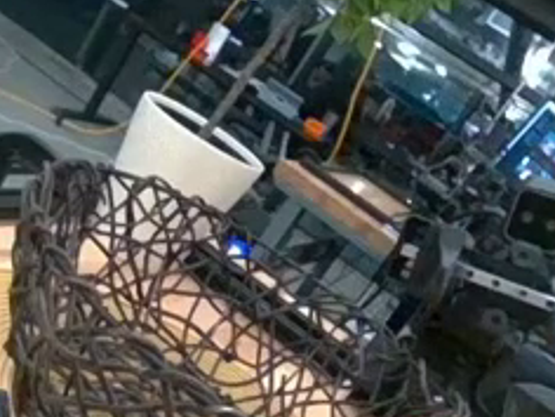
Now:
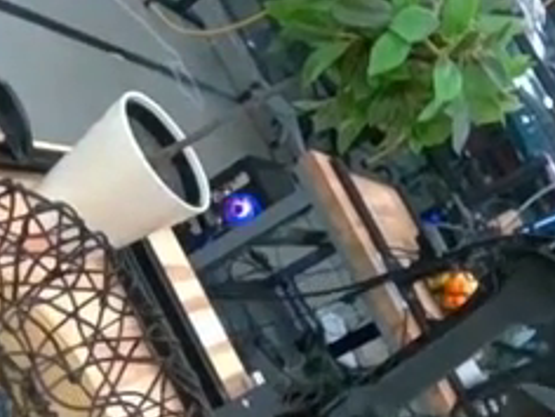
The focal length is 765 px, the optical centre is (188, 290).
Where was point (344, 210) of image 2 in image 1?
[337, 200]
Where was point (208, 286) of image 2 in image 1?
hidden
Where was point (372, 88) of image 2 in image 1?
out of view
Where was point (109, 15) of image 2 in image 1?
hidden
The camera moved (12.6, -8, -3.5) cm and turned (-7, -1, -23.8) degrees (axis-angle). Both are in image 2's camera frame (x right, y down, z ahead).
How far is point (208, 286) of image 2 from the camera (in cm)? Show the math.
Match in image 1: hidden, so can't triangulate
Estimated depth ≈ 282.9 cm
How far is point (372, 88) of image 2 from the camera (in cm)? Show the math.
Match in image 1: out of view, so can't triangulate
Estimated depth ≈ 59.0 cm
